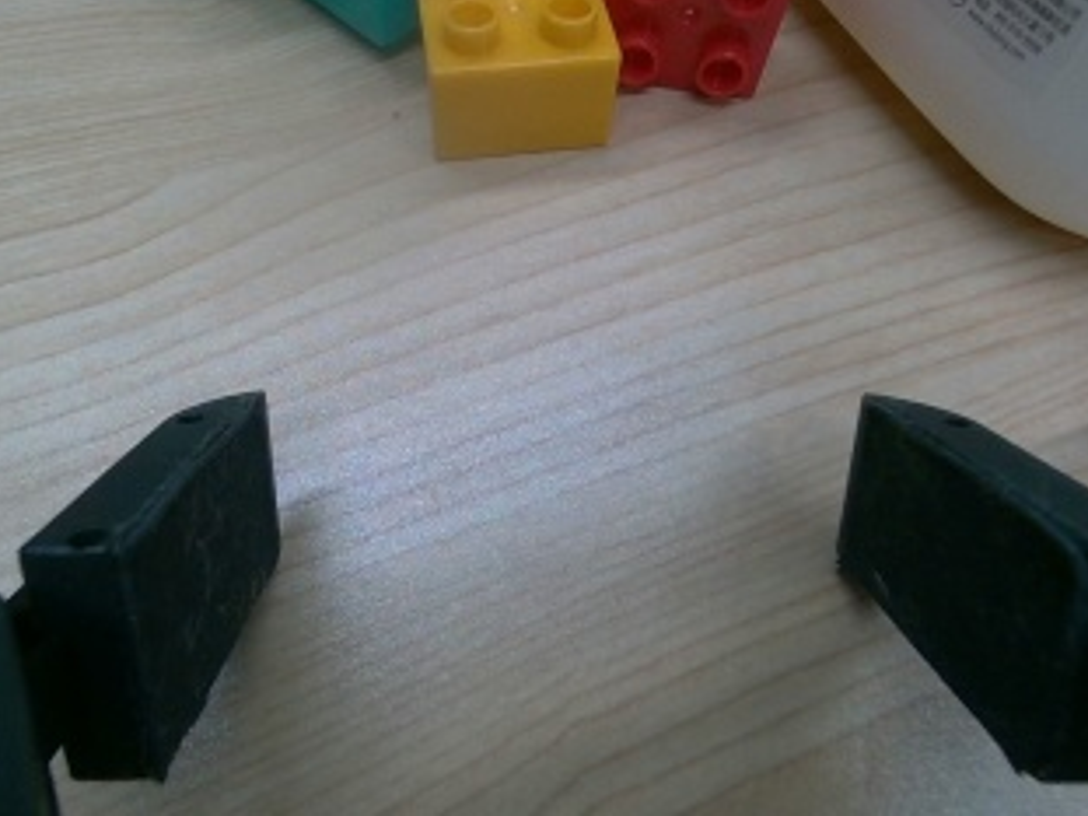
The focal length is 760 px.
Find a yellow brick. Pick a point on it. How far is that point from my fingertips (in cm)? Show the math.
Where the fingertips would meet: pixel (551, 447), depth ≈ 11.4 cm
Yellow brick: pixel (519, 36), depth ≈ 12.4 cm
Ahead = object depth − fingertip depth = 12.4 − 11.4 = 1.0 cm
Right of the fingertips ≈ -0.4 cm
Down from the fingertips ≈ -6.7 cm
Distance = √(ahead² + right² + down²) = √(1.0² + (-0.4)² + (-6.7)²) = 6.8 cm
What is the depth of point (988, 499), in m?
0.07
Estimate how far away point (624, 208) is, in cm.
13.2
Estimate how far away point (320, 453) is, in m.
0.11
